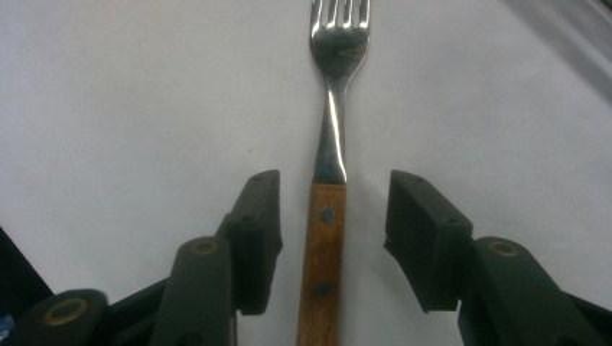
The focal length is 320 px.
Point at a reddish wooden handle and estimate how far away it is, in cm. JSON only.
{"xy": [319, 299], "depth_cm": 11.6}
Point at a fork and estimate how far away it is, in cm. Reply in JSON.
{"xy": [338, 36], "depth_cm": 12.6}
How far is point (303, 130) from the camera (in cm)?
12.9
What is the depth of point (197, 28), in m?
0.133
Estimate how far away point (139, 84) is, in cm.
13.4
